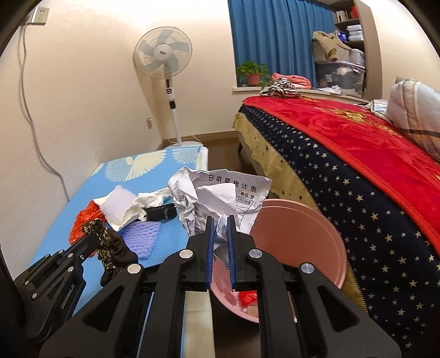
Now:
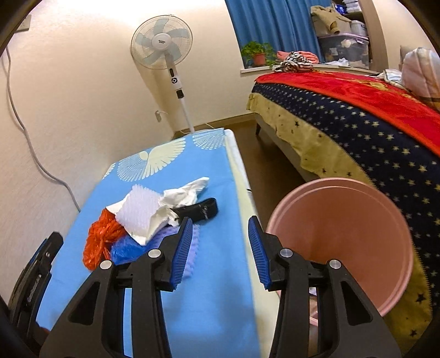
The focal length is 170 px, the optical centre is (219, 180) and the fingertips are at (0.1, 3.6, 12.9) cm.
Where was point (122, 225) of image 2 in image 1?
[104, 214]
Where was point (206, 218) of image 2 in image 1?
[166, 218]
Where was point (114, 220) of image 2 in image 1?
[98, 210]
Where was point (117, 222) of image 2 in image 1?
[100, 212]
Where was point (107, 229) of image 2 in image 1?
[92, 216]
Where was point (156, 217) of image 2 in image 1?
[129, 212]
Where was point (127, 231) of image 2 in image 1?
[106, 220]
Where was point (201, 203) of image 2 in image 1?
[164, 206]
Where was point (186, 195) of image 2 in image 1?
[155, 198]
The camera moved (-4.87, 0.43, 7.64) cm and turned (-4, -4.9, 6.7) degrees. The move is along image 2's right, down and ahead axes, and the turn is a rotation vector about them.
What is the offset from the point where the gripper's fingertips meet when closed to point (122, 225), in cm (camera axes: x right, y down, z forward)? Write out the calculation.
Match in image 1: (104, 214)
Lens distortion: too large to triangulate
Depth by eye ≈ 21.6 cm
Right of the camera ≈ -14.5 cm
Down from the camera ≈ 6.6 cm
Offset = (right, down, depth) - fingertips = (-14.5, 6.6, 21.6) - (0.1, 3.6, 12.9) = (-14.6, 3.0, 8.7) cm
Is that point where the fingertips would close? no
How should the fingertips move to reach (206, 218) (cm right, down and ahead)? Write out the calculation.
Match in image 1: (166, 218)
Lens distortion: too large to triangulate
Depth by eye ≈ 25.0 cm
Right of the camera = (x - centre x) * depth / focal length = (206 - 219) * 25.0 / 170 = -1.9 cm
Down from the camera = (y - centre y) * depth / focal length = (218 - 180) * 25.0 / 170 = 5.6 cm
Offset = (right, down, depth) - fingertips = (-1.9, 5.6, 25.0) - (0.1, 3.6, 12.9) = (-2.0, 2.0, 12.1) cm
Is that point where the fingertips would close? no
